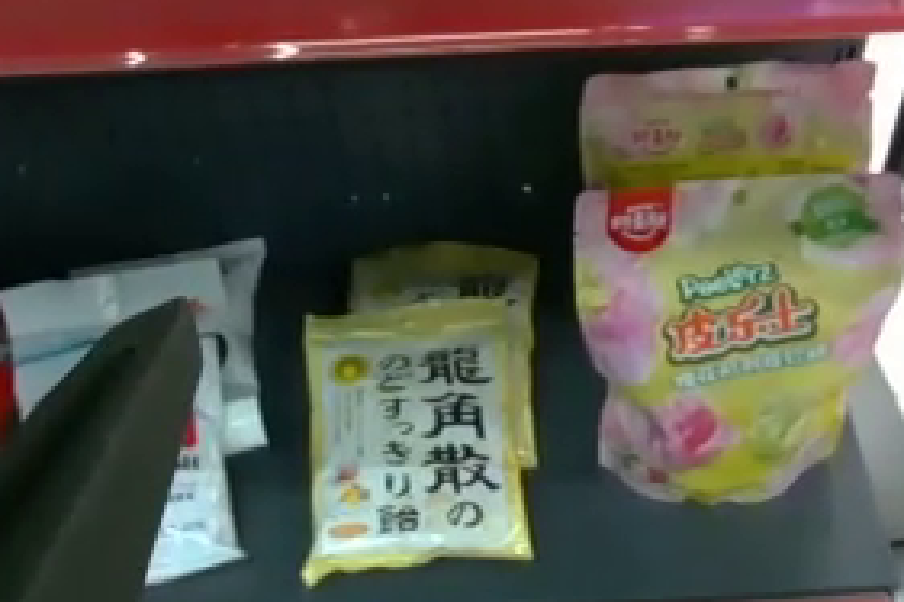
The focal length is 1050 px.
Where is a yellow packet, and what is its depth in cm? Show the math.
Location: (410, 368)
Edges: (311, 449), (506, 431)
Apparent size = sqrt((506 - 311)^2 + (449 - 431)^2) = 196 px
True size ≈ 12.1 cm
Depth = focal length * true size / apparent size = 1050 * 12.1 / 196 = 64.8 cm
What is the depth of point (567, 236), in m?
0.775
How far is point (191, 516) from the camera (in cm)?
62.1
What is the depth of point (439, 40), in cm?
28.3
